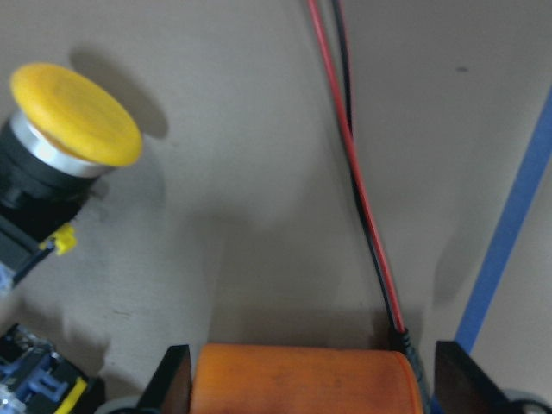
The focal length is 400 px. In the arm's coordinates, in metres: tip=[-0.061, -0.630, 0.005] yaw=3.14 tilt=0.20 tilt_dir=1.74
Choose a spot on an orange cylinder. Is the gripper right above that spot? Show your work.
Orange cylinder: at (303, 379)
Going straight down, the gripper lands at: (309, 352)
Offset right in the image ≈ -0.004 m
Offset up in the image ≈ 0.003 m
Image right, in the arm's axes = (cos(yaw), sin(yaw)) = (cos(3.14), sin(3.14)) = (-1.000, 0.002)
Image up, in the arm's axes = (-sin(yaw), cos(yaw)) = (-0.002, -1.000)
Move = offset right × image right + offset up × image up = -0.004 × (-1.000, 0.002) + 0.003 × (-0.002, -1.000) = (0.004, -0.003) m
Goal = tip + move = (-0.061, -0.630) + (0.004, -0.003) = (-0.057, -0.633) m
Distance to move = √(0.004² + (-0.003)²) = 0.005 m
Lined up (within 0.02 m)? 0.005 < 0.02, so yes
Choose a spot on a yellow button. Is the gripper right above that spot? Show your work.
Yellow button: at (72, 116)
Going straight down, the gripper lands at: (309, 352)
Offset right in the image ≈ -0.066 m
Offset up in the image ≈ 0.097 m
Image right, in the arm's axes = (cos(yaw), sin(yaw)) = (cos(3.14), sin(3.14)) = (-1.000, 0.002)
Image up, in the arm's axes = (-sin(yaw), cos(yaw)) = (-0.002, -1.000)
Move = offset right × image right + offset up × image up = -0.066 × (-1.000, 0.002) + 0.097 × (-0.002, -1.000) = (0.066, -0.097) m
Goal = tip + move = (-0.061, -0.630) + (0.066, -0.097) = (0.005, -0.727) m
Distance to move = √(0.066² + (-0.097)²) = 0.117 m
Lined up (within 0.02 m)? 0.117 ≥ 0.02, so no
